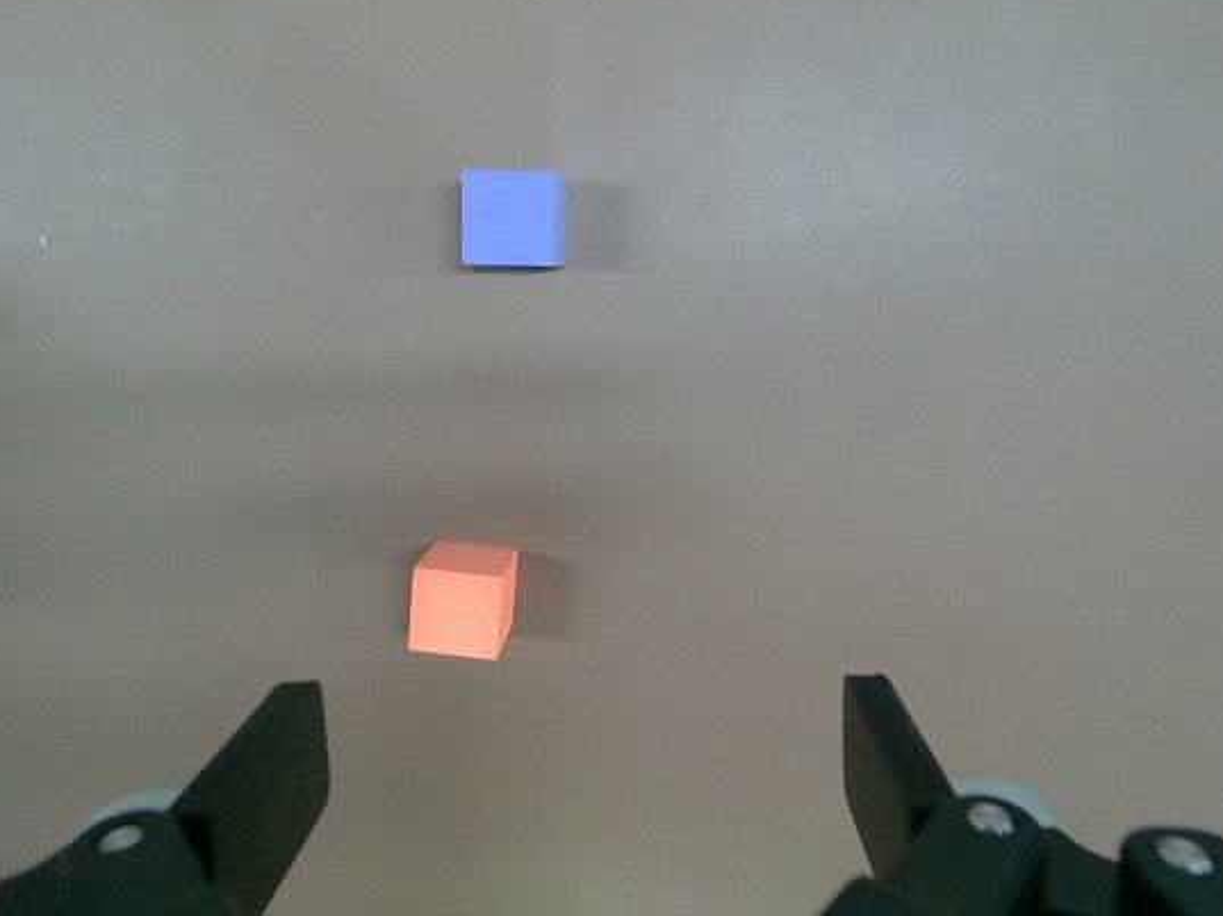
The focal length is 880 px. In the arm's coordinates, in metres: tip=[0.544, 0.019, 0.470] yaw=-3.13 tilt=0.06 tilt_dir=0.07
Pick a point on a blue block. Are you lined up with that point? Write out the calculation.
Blue block: at (513, 210)
Spot straight below the gripper: (659, 377)
Offset right in the image ≈ -0.091 m
Offset up in the image ≈ 0.115 m
Image right, in the arm's axes = (cos(yaw), sin(yaw)) = (cos(-3.13), sin(-3.13)) = (-1.000, -0.012)
Image up, in the arm's axes = (-sin(yaw), cos(yaw)) = (0.012, -1.000)
Move = offset right × image right + offset up × image up = -0.091 × (-1.000, -0.012) + 0.115 × (0.012, -1.000) = (0.092, -0.114) m
New position = tip + move = (0.544, 0.019) + (0.092, -0.114) = (0.636, -0.095) m
Distance to move = √(0.092² + (-0.114)²) = 0.146 m
Lined up (within 0.02 m)? 0.146 ≥ 0.02, so no
